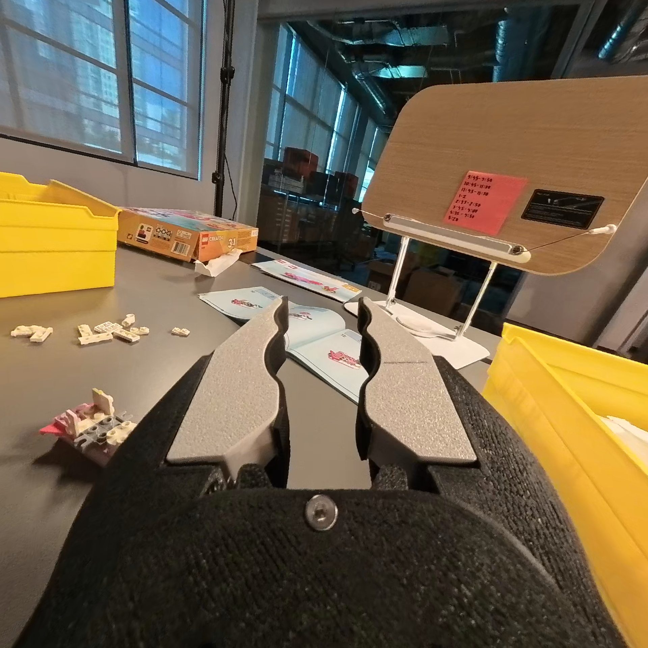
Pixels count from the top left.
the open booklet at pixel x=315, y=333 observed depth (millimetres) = 355
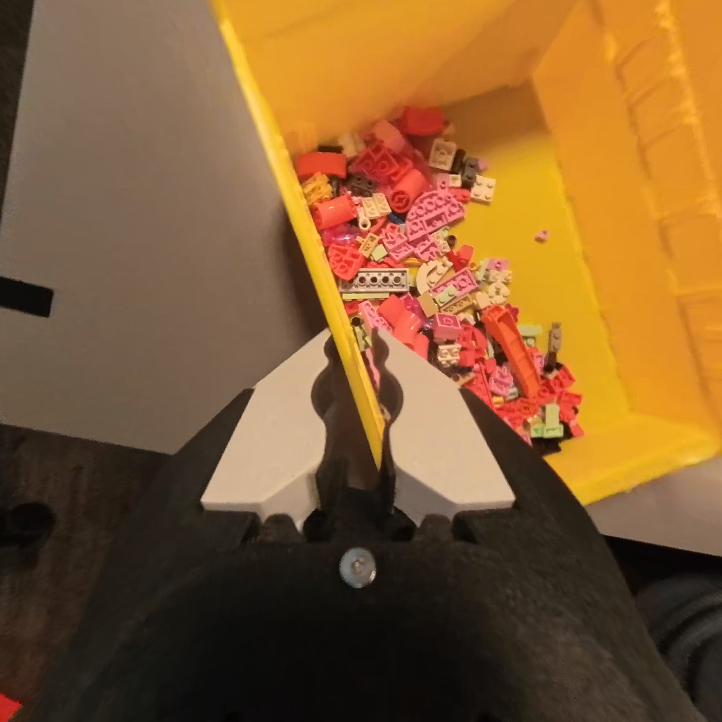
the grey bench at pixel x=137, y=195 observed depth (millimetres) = 209
